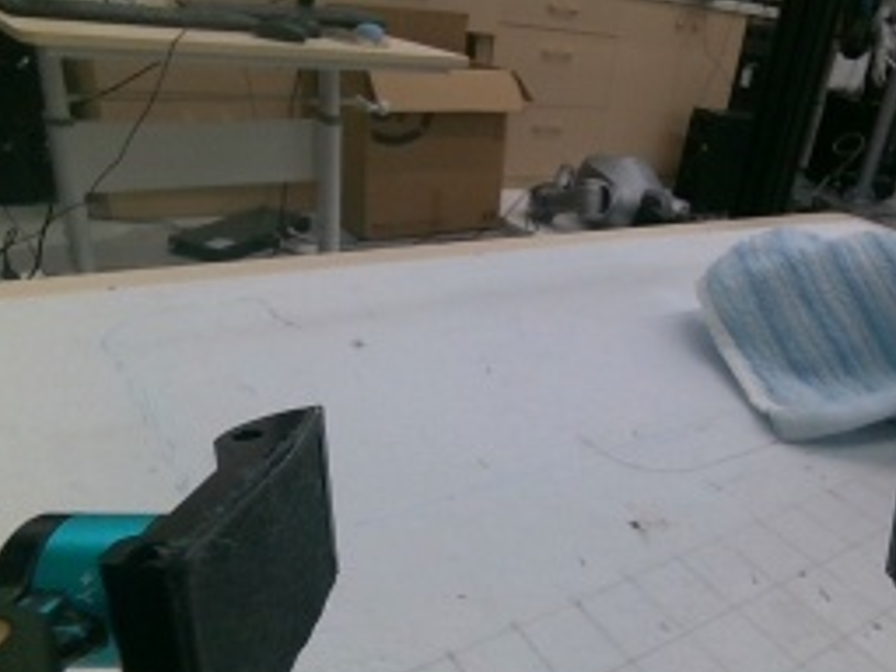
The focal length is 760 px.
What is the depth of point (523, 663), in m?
0.186
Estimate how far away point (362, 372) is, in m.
0.308
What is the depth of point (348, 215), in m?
2.353
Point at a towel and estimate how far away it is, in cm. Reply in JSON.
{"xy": [869, 323], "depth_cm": 32.5}
